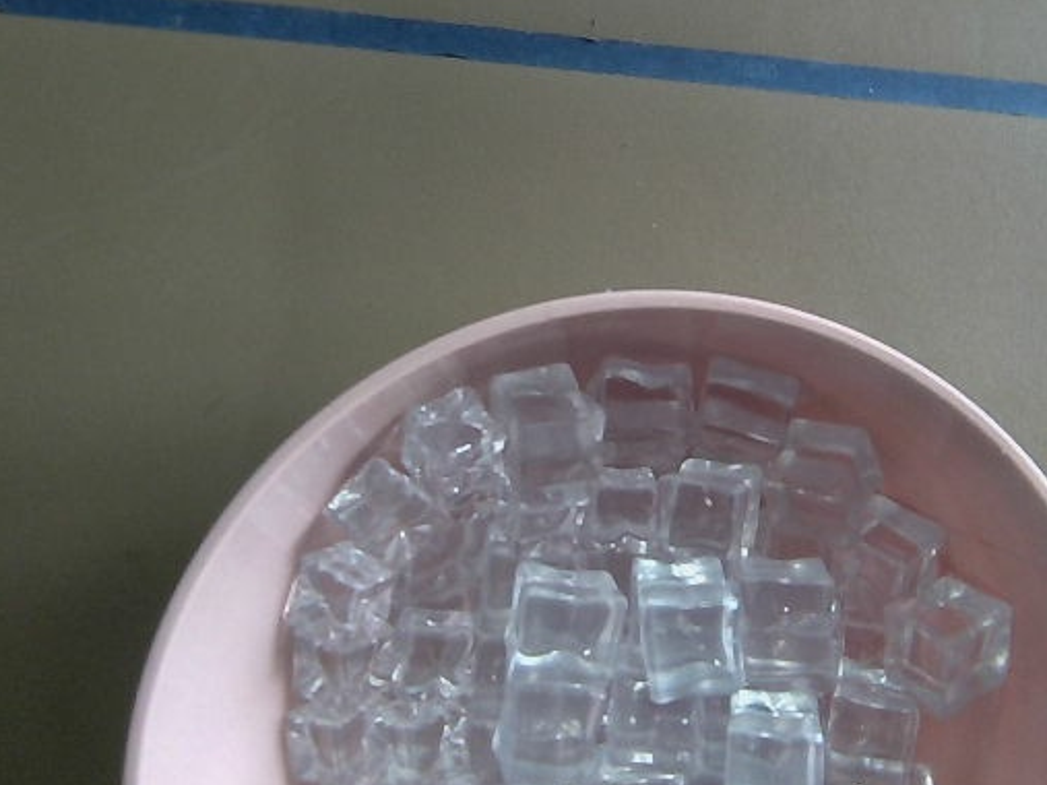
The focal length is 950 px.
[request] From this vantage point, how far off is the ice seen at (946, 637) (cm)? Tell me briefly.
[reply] From the viewpoint of this photo, the ice seen at (946, 637) is 23.1 cm away.
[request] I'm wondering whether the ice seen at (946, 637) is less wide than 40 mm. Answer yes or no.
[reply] yes
